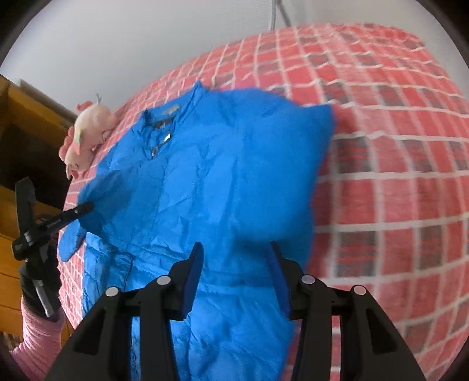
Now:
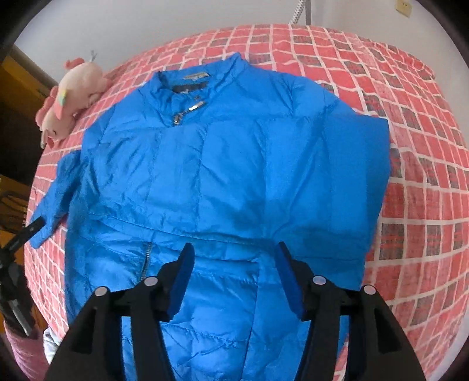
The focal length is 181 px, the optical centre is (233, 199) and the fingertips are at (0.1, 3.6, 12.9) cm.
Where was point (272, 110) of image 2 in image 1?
[216, 130]
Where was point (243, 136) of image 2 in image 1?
[188, 162]
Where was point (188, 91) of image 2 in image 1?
[164, 124]
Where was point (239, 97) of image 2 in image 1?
[195, 124]
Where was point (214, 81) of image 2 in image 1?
[179, 113]
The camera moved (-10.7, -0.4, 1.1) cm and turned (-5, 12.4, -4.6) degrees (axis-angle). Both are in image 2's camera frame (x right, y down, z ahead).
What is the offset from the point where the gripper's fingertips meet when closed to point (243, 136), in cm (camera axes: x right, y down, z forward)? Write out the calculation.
Same point in image 1: (188, 162)
Lens distortion: small
With the camera's turn undone = (188, 162) rotated by (5, -12.4, 4.6) degrees = (146, 136)
Disparity in x = 146 - 243 = -97 px
Pixels from centre = 146 - 233 = -87 px
Depth = (focal length × move right - pixels from centre × move ahead) / disparity = (181 × (-10.7) - (-87) × 1.1) / (-97) = (-1936.7 - (-95.7)) / (-97) = -1841 / (-97) = 19.0 cm
Right of the camera ≈ 1.1 cm
Down from the camera ≈ -7.0 cm
Offset = (right, down, depth) - fingertips = (1.1, -7.0, 19.0) - (0.1, 3.6, 12.9) = (1.0, -10.6, 6.1) cm
Between the fingers? no
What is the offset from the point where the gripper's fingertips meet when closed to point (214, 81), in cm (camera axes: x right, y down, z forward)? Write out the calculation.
Same point in image 1: (179, 113)
Lens distortion: too large to triangulate
Depth by eye ≈ 22.4 cm
Right of the camera ≈ -2.9 cm
Down from the camera ≈ -17.6 cm
Offset = (right, down, depth) - fingertips = (-2.9, -17.6, 22.4) - (0.1, 3.6, 12.9) = (-3.0, -21.2, 9.5) cm
Between the fingers? no
